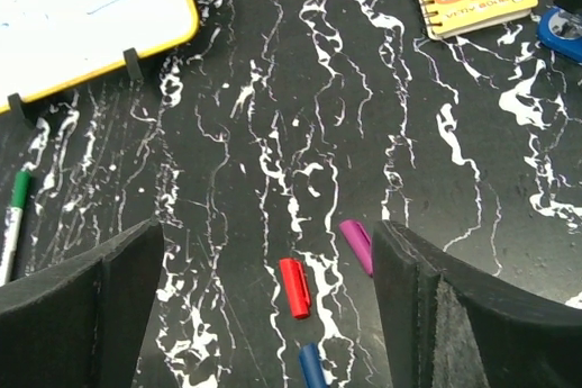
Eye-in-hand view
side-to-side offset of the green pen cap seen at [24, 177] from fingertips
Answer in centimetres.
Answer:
left by 26.5cm
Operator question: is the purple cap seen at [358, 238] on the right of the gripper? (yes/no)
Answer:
yes
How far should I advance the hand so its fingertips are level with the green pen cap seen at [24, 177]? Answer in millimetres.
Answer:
214mm
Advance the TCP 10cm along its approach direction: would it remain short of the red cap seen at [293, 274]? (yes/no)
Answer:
no
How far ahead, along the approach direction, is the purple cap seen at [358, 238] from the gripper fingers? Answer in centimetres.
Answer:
8.0cm
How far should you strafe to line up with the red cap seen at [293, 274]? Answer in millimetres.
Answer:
right by 11mm
